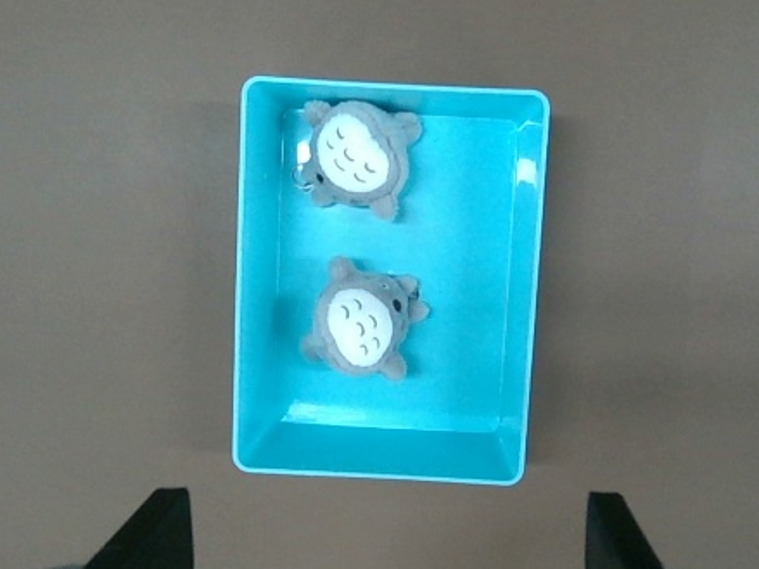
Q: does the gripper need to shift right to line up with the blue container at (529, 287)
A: Yes
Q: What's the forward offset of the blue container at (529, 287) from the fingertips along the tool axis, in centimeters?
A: About 39.3 centimeters
